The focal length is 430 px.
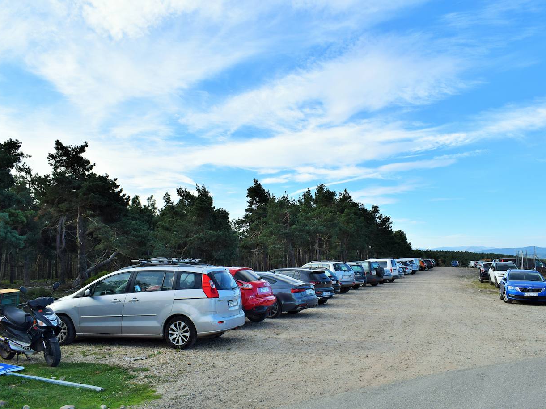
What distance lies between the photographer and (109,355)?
319 inches

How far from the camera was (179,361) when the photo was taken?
25.3 ft

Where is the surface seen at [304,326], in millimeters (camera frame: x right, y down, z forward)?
(881, 3391, 12079)

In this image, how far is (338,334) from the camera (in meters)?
10.6

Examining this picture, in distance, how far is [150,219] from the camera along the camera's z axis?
4905 cm

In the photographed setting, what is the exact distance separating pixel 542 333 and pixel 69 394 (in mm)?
10418

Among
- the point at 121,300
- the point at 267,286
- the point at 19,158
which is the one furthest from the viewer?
the point at 19,158

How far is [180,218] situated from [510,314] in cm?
2835

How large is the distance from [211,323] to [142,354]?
141 centimetres

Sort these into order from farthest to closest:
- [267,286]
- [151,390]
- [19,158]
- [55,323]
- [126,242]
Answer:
[19,158] → [126,242] → [267,286] → [55,323] → [151,390]

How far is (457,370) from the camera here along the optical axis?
6910mm

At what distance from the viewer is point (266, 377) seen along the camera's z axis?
263 inches

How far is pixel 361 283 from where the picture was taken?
27271mm

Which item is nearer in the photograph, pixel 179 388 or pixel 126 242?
pixel 179 388

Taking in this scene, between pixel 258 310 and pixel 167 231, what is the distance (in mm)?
26276

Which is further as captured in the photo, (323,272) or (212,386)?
(323,272)

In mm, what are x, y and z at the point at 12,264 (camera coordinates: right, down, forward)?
(-29794, 6880, 49057)

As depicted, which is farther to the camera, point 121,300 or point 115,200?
point 115,200

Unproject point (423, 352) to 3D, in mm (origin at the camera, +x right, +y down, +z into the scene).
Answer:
(2884, 2840, 8355)

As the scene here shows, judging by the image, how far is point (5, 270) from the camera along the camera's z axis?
59.7m

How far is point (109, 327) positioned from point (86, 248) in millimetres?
27700

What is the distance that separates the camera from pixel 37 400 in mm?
5337

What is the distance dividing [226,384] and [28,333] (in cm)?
358
